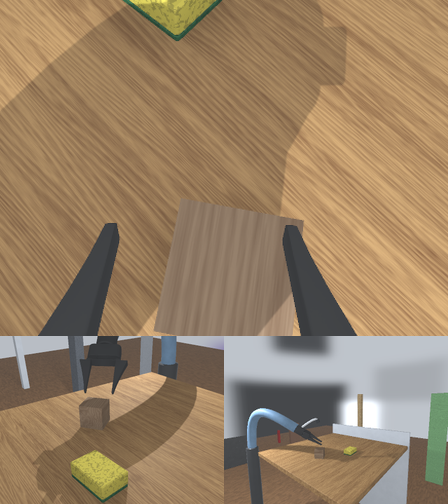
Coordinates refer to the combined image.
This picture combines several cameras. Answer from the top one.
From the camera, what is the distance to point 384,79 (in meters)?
0.286

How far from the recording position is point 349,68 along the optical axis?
287mm

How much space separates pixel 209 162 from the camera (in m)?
0.256

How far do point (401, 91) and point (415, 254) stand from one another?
121 millimetres

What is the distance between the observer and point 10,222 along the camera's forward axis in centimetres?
23.4

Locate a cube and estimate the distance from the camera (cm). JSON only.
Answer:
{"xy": [228, 279], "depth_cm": 17.3}

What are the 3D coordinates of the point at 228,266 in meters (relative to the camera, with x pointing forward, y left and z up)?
(0.175, -0.002, -0.047)

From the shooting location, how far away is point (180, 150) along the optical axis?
25.7 cm

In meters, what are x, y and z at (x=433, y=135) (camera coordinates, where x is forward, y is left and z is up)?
(0.274, -0.152, 0.024)

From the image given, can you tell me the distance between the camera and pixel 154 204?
0.244 m

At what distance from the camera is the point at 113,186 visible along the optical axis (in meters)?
0.246

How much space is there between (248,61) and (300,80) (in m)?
0.042

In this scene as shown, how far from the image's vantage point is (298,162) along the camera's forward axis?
10.26 inches
